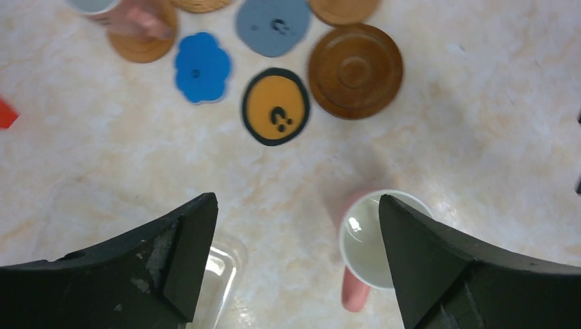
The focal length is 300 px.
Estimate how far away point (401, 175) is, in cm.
34.0
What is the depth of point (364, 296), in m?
0.25
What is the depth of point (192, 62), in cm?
35.5
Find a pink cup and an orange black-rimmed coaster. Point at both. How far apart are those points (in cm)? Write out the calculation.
Pink cup: pixel (362, 247), depth ≈ 25.5 cm
Orange black-rimmed coaster: pixel (275, 99), depth ≈ 34.9 cm
Offset in the image plane ≈ 16.9 cm
Depth offset = 34.9 - 25.5 = 9.4 cm
Total distance = sqrt(offset in the image plane^2 + depth offset^2) = sqrt(16.9^2 + 9.4^2) = 19.3 cm
